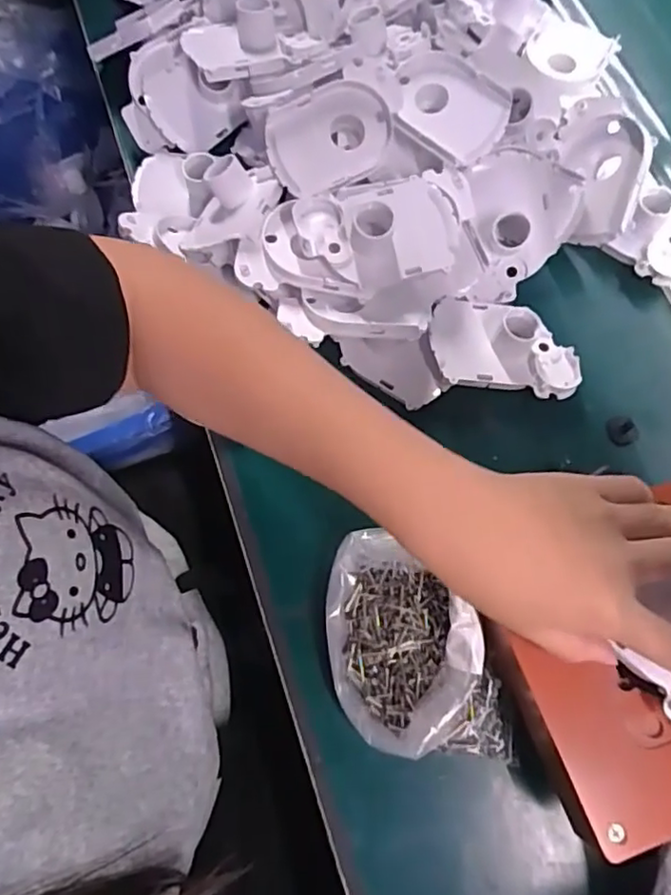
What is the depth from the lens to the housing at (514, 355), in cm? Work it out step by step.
Opposite edges: (428, 337), (578, 359)
Actual size parallel to the image plane ≈ 10.4 cm
Apparent size = √((578 - 428)² + (359 - 337)²) = 152 px
Focal length ≈ 610 px
Distance from the camera = focal length · actual size / apparent size = 610 · 10.4 / 152 = 41.7 cm
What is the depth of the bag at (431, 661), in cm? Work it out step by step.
Opposite edges: (372, 528), (432, 752)
Actual size parallel to the image plane ≈ 13.5 cm
Apparent size = √((432 - 372)² + (752 - 528)²) = 232 px
Distance from the camera = focal length · actual size / apparent size = 610 · 13.5 / 232 = 35.5 cm
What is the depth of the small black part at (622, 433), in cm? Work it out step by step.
Opposite edges: (606, 431), (638, 431)
Actual size parallel to the image plane ≈ 2.2 cm
Apparent size = 638 - 606 = 32 px
Distance from the camera = focal length · actual size / apparent size = 610 · 2.2 / 32 = 41.9 cm
